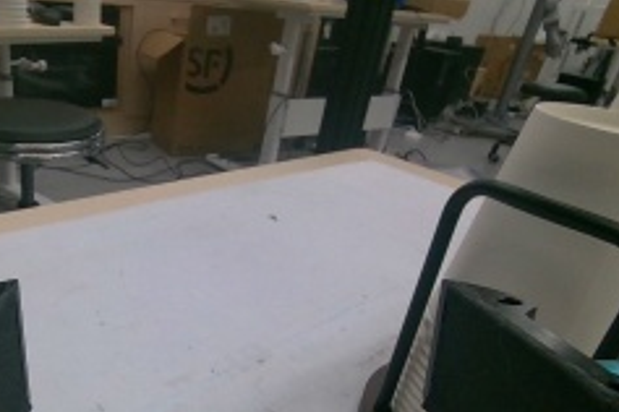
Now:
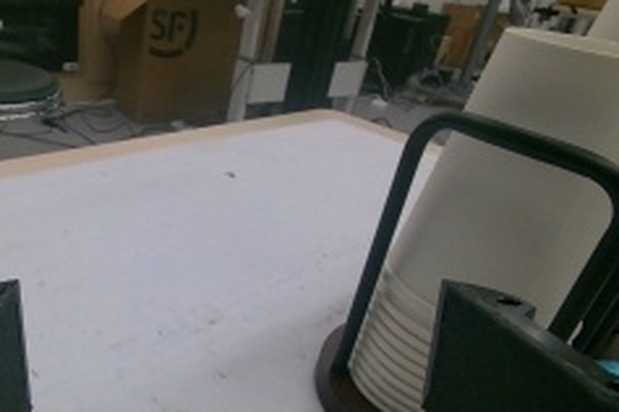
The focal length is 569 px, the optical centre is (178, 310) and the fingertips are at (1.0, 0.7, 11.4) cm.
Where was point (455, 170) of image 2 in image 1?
[491, 231]
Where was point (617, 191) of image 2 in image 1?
out of view
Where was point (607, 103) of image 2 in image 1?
out of view
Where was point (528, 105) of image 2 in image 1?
[556, 176]
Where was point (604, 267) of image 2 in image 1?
out of view
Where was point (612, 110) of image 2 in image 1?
out of view
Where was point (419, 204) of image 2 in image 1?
[458, 256]
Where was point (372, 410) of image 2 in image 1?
out of view
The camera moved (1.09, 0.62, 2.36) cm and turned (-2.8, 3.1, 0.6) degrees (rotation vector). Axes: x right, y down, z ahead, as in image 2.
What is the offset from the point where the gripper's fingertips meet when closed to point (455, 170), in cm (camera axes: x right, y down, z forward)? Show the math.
Same point in image 1: (491, 231)
Lens distortion: small
With the camera's turn undone = (491, 231) rotated by (2.8, -3.1, -0.6) degrees = (453, 202)
Shift in y = 202 - 170 = 32 px
Pixels from centre = 202 - 310 = -108 px
Depth = (focal length * move down - pixels from centre * move ahead) / shift = (569 * 0.62 - (-108) * 2.36) / 32 = (352.78 - (-254.88)) / 32 = 607.66 / 32 = 19.0 cm
Right of the camera = (x - centre x) * depth / focal length = (455 - 178) * 19.0 / 569 = 9.2 cm
Down from the camera = (y - centre y) * depth / focal length = (170 - 310) * 19.0 / 569 = -4.7 cm
From the fingertips = (right, down, depth) - fingertips = (9.2, -4.7, 19.0) - (1.0, 0.7, 11.4) = (8.2, -5.4, 7.6) cm
Between the fingers? no
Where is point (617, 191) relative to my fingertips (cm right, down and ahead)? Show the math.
Same point in image 1: out of view, so can't triangulate
Depth: about 15.1 cm
Right of the camera: about 11.8 cm
Down from the camera: about -3.2 cm
From the fingertips = (right, down, depth) - fingertips = (11.8, -3.2, 15.1) - (1.0, 0.7, 11.4) = (10.8, -3.9, 3.7) cm
Between the fingers? no
